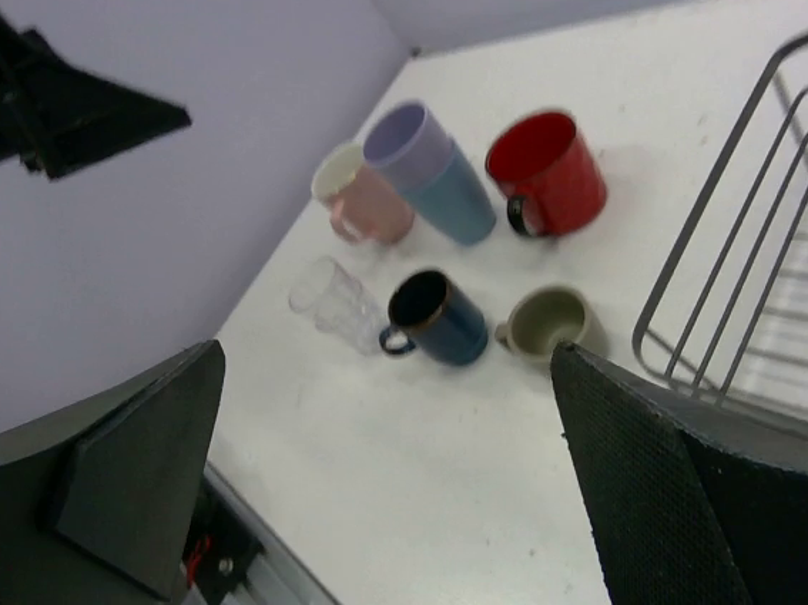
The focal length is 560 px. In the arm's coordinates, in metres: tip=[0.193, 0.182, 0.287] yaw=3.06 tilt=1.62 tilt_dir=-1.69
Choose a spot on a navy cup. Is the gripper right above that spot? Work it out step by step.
Navy cup: pixel (436, 319)
Going straight down, the gripper lands at: (694, 578)
Gap right in the image ≈ -0.112 m
Gap up in the image ≈ 0.195 m
Image right, in the arm's axes = (cos(yaw), sin(yaw)) = (cos(3.06), sin(3.06)) = (-0.997, 0.082)
Image up, in the arm's axes = (-sin(yaw), cos(yaw)) = (-0.082, -0.997)
Move = gap right · image right + gap up · image up = -0.112 · (-0.997, 0.082) + 0.195 · (-0.082, -0.997) = (0.096, -0.204) m
Goal = tip + move = (0.193, 0.182) + (0.096, -0.204) = (0.289, -0.022) m
Length of the move = √(0.096² + (-0.204)²) = 0.225 m
Lined up (within 0.02 m)? 0.225 ≥ 0.02, so no
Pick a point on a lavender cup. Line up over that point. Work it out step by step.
Lavender cup: pixel (413, 160)
Going straight down, the gripper lands at: (694, 578)
Gap right in the image ≈ -0.088 m
Gap up in the image ≈ 0.330 m
Image right, in the arm's axes = (cos(yaw), sin(yaw)) = (cos(3.06), sin(3.06)) = (-0.997, 0.082)
Image up, in the arm's axes = (-sin(yaw), cos(yaw)) = (-0.082, -0.997)
Move = gap right · image right + gap up · image up = -0.088 · (-0.997, 0.082) + 0.330 · (-0.082, -0.997) = (0.061, -0.336) m
Goal = tip + move = (0.193, 0.182) + (0.061, -0.336) = (0.254, -0.154) m
Length of the move = √(0.061² + (-0.336)²) = 0.341 m
Lined up before the move (within 0.02 m)? 0.341 ≥ 0.02, so no
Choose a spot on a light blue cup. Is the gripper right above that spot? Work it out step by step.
Light blue cup: pixel (452, 202)
Going straight down, the gripper lands at: (694, 578)
Gap right in the image ≈ -0.090 m
Gap up in the image ≈ 0.334 m
Image right, in the arm's axes = (cos(yaw), sin(yaw)) = (cos(3.06), sin(3.06)) = (-0.997, 0.082)
Image up, in the arm's axes = (-sin(yaw), cos(yaw)) = (-0.082, -0.997)
Move = gap right · image right + gap up · image up = -0.090 · (-0.997, 0.082) + 0.334 · (-0.082, -0.997) = (0.062, -0.340) m
Goal = tip + move = (0.193, 0.182) + (0.062, -0.340) = (0.255, -0.158) m
Length of the move = √(0.062² + (-0.340)²) = 0.346 m
Lined up (within 0.02 m)? 0.346 ≥ 0.02, so no
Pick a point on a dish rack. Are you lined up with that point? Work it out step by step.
Dish rack: pixel (734, 328)
Going straight down, the gripper lands at: (694, 578)
Gap right in the image ≈ 0.078 m
Gap up in the image ≈ 0.145 m
Image right, in the arm's axes = (cos(yaw), sin(yaw)) = (cos(3.06), sin(3.06)) = (-0.997, 0.082)
Image up, in the arm's axes = (-sin(yaw), cos(yaw)) = (-0.082, -0.997)
Move = gap right · image right + gap up · image up = 0.078 · (-0.997, 0.082) + 0.145 · (-0.082, -0.997) = (-0.090, -0.138) m
Goal = tip + move = (0.193, 0.182) + (-0.090, -0.138) = (0.103, 0.044) m
Length of the move = √((-0.090)² + (-0.138)²) = 0.165 m
Lined up (within 0.02 m)? 0.165 ≥ 0.02, so no
